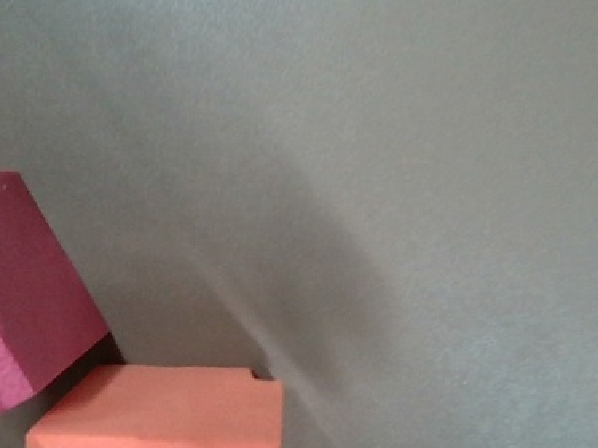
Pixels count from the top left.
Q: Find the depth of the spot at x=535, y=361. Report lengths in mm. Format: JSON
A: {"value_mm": 200}
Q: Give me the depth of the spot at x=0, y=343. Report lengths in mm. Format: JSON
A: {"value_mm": 142}
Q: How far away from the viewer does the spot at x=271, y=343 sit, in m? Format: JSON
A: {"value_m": 0.20}
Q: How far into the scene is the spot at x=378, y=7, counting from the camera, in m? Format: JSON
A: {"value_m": 0.19}
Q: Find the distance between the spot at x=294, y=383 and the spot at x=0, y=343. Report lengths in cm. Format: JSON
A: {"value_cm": 9}
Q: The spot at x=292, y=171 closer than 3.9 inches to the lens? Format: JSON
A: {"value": false}
